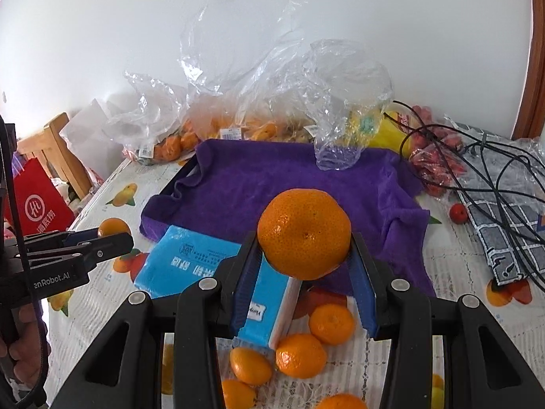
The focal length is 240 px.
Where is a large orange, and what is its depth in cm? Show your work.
Location: (304, 231)
Edges: (269, 262), (338, 205)
Apparent size = sqrt((338 - 269)^2 + (262 - 205)^2) = 89 px
True size ≈ 4.1 cm
Distance = focal length * true size / apparent size = 240 * 4.1 / 89 = 11.1 cm
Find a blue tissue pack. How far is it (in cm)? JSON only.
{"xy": [184, 256], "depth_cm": 20.6}
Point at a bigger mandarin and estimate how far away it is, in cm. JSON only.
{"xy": [300, 354], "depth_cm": 15.4}
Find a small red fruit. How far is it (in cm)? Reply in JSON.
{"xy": [458, 214], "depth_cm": 27.4}
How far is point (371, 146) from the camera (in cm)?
38.0
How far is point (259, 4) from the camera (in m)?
0.29
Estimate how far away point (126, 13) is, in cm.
38.4
